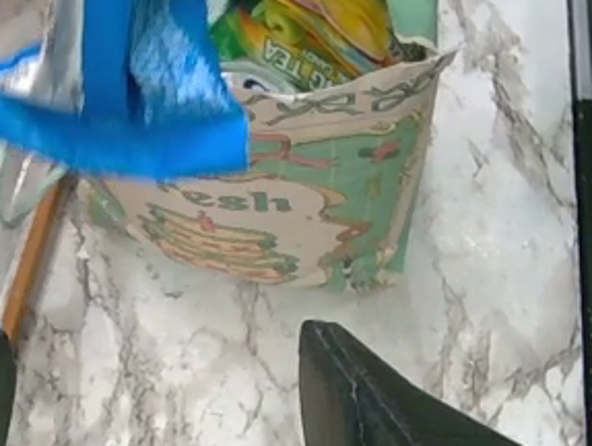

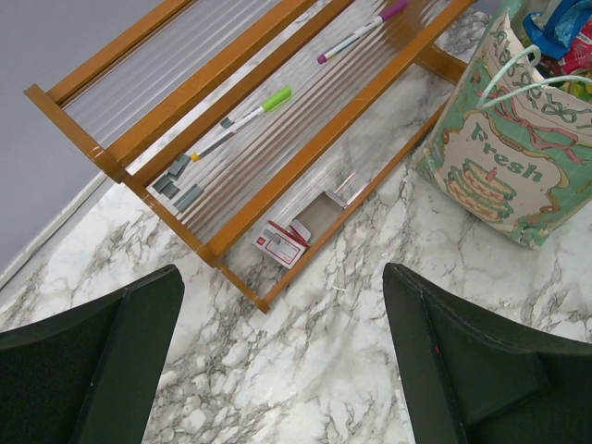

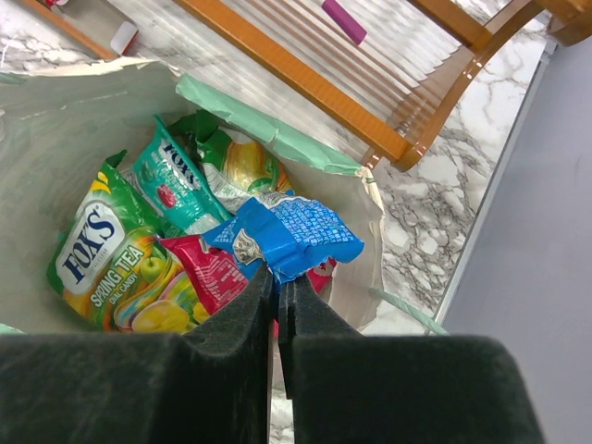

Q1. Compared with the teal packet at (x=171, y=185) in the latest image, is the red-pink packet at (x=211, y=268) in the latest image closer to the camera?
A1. Yes.

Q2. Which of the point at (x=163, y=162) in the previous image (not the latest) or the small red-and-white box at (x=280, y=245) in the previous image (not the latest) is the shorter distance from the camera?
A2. The point at (x=163, y=162) in the previous image (not the latest).

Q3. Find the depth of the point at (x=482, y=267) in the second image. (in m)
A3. 0.486 m.

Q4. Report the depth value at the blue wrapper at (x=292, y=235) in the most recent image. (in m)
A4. 0.133 m.

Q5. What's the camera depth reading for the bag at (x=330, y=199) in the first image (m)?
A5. 0.353 m.

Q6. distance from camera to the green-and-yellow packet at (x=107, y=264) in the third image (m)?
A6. 0.253 m.

